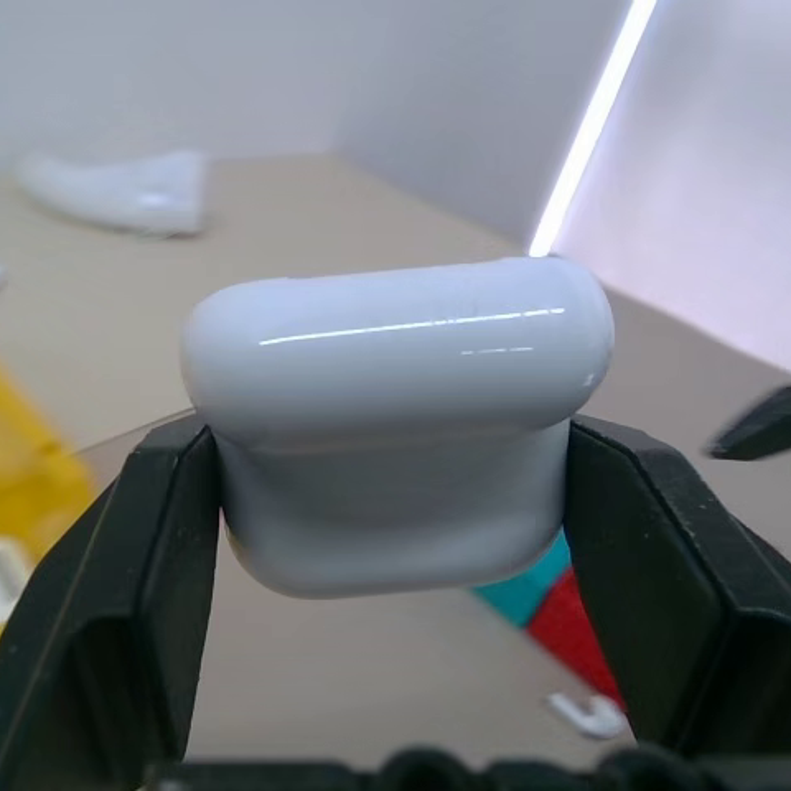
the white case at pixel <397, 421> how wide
4.7 centimetres
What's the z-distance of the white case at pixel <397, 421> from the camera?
7.7 centimetres
